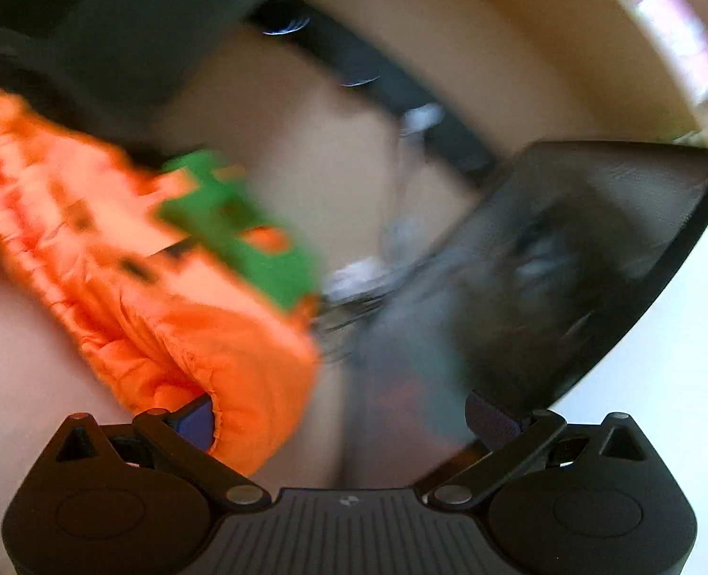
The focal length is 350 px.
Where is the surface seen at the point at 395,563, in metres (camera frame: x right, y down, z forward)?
(0.005, 0.038, 0.038)

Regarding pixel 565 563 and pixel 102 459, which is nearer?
pixel 565 563

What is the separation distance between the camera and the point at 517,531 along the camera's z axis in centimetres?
4.2

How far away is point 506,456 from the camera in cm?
6.5

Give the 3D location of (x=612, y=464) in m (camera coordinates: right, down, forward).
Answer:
(0.051, 0.035, 0.051)

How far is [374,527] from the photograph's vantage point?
1.78 inches

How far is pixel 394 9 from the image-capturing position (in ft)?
1.426

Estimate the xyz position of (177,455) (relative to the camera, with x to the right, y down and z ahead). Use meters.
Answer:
(-0.037, 0.034, 0.062)

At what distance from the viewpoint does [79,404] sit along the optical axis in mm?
188

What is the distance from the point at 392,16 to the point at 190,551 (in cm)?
62.0

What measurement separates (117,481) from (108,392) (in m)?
0.215

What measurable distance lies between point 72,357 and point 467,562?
28.1 cm

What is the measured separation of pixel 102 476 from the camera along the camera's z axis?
0.157 ft

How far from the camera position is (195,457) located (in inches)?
2.44

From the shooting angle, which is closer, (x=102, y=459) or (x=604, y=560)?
(x=604, y=560)

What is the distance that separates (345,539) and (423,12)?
62.2 centimetres

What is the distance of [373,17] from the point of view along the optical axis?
0.442 meters

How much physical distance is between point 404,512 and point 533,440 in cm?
3.9

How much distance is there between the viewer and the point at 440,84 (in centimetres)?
48.4

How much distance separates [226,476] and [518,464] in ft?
0.190
